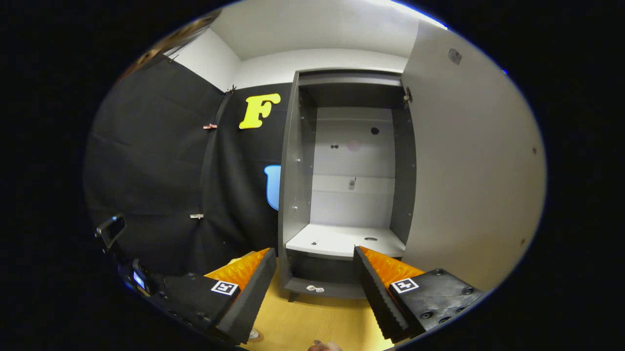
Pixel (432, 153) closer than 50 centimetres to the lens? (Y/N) Y.
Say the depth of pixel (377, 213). 57.4 centimetres.
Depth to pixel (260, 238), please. 83.1 centimetres.
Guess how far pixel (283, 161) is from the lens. 38.4 centimetres.
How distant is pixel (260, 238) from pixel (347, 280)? 57.9 centimetres.
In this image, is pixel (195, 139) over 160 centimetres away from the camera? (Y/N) N.
